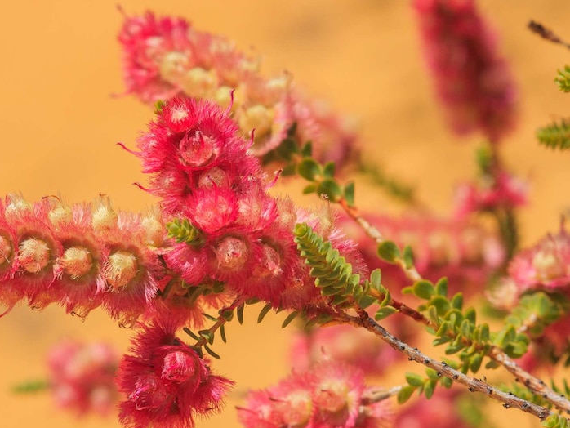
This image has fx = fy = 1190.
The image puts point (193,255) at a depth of 152 millimetres.
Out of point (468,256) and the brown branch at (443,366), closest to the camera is the brown branch at (443,366).
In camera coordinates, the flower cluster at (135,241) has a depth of 156 millimetres.
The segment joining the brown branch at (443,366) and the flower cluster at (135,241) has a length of 45 millimetres.
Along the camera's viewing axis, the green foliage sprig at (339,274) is 155 millimetres out.
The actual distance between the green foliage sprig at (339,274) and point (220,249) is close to 17 millimetres.
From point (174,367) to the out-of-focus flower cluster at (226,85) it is 62 millimetres.
